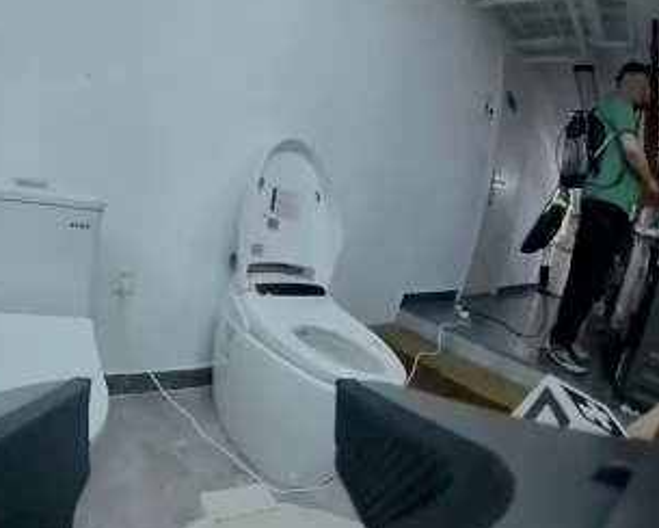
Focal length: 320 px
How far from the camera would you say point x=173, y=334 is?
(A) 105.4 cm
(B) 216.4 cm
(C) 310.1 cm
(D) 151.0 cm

A

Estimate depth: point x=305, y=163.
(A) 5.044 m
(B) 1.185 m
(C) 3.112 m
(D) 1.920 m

B

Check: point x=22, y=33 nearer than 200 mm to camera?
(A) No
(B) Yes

A

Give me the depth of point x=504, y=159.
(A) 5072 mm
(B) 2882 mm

B

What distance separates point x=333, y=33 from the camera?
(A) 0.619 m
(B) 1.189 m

B

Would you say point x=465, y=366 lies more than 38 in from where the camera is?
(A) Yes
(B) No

A

